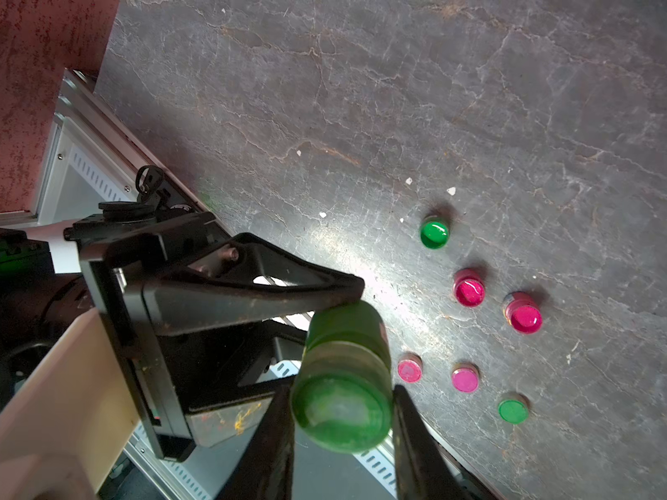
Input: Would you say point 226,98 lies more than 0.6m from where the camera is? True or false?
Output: false
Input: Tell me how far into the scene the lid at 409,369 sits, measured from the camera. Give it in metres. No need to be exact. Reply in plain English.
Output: From where the picture was taken, the lid at 409,369 is about 0.37m away.
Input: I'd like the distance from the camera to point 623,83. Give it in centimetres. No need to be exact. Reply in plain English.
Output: The z-distance from the camera to point 623,83 is 24cm.
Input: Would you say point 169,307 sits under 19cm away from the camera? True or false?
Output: true
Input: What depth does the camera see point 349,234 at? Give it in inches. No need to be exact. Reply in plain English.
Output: Point 349,234 appears at a camera distance of 14in.
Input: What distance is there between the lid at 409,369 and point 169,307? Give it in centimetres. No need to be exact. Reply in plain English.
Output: The direct distance between the lid at 409,369 and point 169,307 works out to 33cm.
